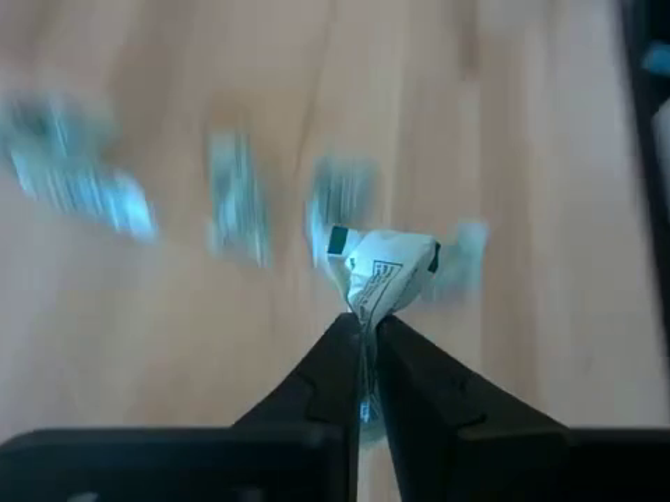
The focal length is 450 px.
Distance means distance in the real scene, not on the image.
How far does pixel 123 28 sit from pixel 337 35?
101 mm

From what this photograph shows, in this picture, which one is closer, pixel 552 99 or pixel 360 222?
pixel 360 222

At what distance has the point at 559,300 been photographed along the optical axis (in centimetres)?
20.7

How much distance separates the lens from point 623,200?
237 mm

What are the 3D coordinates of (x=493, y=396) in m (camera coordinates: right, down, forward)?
(0.023, 0.022, 0.067)

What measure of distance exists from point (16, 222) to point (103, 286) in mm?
41

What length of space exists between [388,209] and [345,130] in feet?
0.142

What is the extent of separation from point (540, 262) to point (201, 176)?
0.517 ft

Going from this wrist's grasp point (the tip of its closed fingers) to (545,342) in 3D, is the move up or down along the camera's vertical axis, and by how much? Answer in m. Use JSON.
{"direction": "down", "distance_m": 0.020}

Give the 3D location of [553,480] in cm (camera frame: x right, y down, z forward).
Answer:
(1.8, 1.9, 3.6)

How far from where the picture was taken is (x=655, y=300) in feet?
0.721

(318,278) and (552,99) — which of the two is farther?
(552,99)

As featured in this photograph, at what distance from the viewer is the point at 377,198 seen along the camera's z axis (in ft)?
0.663

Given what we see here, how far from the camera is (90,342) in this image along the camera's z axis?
156mm

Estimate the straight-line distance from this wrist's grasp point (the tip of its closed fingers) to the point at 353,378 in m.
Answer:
0.036

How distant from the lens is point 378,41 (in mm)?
234

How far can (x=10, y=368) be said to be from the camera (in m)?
0.148

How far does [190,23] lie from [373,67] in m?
0.090

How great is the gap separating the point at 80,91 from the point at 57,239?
66 millimetres

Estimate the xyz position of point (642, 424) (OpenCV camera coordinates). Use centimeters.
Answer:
(13.4, 7.5, 19.6)

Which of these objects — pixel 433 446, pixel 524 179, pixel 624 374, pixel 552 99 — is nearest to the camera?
pixel 433 446

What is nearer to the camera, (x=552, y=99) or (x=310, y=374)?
(x=310, y=374)

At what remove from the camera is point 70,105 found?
0.183 metres

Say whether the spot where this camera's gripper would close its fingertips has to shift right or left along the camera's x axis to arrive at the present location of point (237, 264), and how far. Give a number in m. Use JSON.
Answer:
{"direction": "left", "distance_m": 0.047}

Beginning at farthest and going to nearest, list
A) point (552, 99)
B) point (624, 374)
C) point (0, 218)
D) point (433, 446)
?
point (552, 99) → point (624, 374) → point (0, 218) → point (433, 446)

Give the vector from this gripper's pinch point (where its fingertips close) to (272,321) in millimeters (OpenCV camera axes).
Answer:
(-32, 7, 64)

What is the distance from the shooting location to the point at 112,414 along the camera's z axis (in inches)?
5.91
